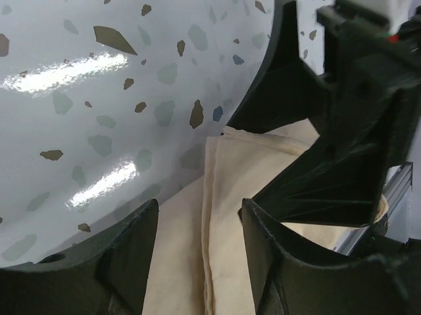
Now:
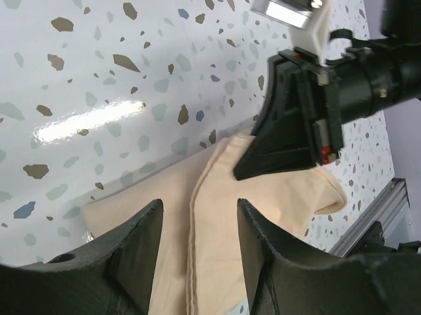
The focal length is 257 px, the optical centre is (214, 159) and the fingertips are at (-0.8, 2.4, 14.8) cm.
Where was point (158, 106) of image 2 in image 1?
[163, 105]
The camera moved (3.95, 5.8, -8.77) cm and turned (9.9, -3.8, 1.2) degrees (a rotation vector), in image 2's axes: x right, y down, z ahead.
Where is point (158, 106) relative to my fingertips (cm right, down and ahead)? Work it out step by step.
Match in image 1: (163, 105)
Lens distortion: small
With the camera's turn undone = (163, 105) rotated by (-9.9, 3.8, -1.2) degrees = (181, 151)
Disparity in y = 151 − 106 = 45 px
Pixels from centre = 151 − 159 = -8 px
Depth = (focal length × move down − pixels from centre × move ahead) / disparity = (257 × 5.8 − (-8) × (-8.77)) / 45 = (1490.6 − 70.16) / 45 = 1420.44 / 45 = 31.6 cm
Right of the camera = (x − centre x) × depth / focal length = (158 − 214) × 31.6 / 257 = -6.9 cm
Down from the camera = (y − centre y) × depth / focal length = (106 − 159) × 31.6 / 257 = -6.5 cm
From the fingertips = (right, down, depth) − fingertips = (-6.9, -6.5, 31.6) − (-0.8, 2.4, 14.8) = (-6.1, -8.9, 16.8) cm
Is that point where the fingertips would close? no
